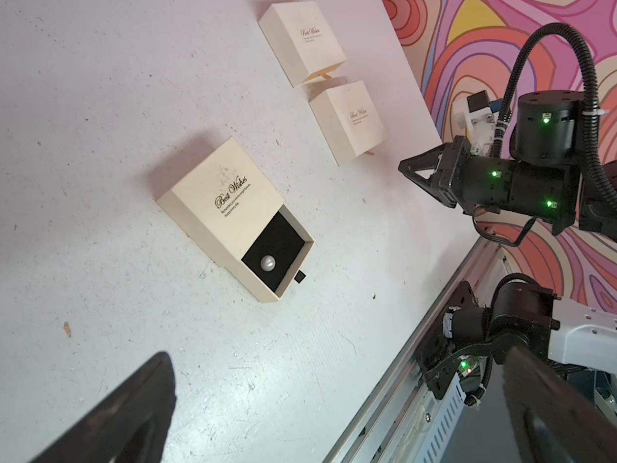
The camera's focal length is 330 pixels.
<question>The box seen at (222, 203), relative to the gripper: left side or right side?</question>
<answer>left</answer>
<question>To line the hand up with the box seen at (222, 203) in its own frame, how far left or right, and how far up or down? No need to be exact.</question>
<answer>left: 10 cm, then down: 5 cm</answer>
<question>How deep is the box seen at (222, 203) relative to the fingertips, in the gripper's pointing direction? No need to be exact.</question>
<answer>19 cm</answer>
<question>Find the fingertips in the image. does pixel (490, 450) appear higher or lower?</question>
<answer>lower</answer>
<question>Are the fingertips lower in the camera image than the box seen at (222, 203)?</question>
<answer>yes</answer>
